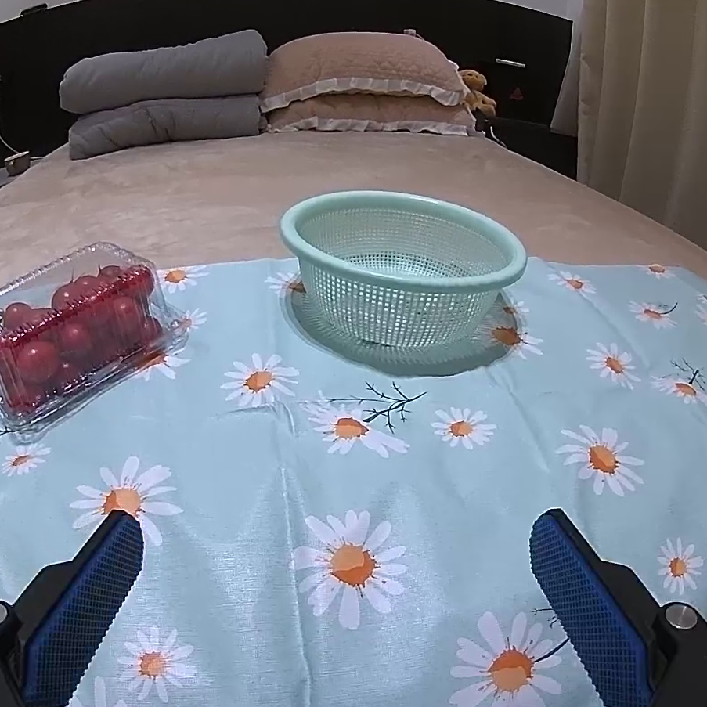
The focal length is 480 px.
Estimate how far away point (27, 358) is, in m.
0.291
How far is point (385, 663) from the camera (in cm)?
18.9
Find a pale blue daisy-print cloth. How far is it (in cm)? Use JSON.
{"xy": [337, 577], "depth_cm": 22.2}
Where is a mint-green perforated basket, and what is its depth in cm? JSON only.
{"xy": [433, 279], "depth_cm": 31.7}
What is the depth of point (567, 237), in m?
0.623
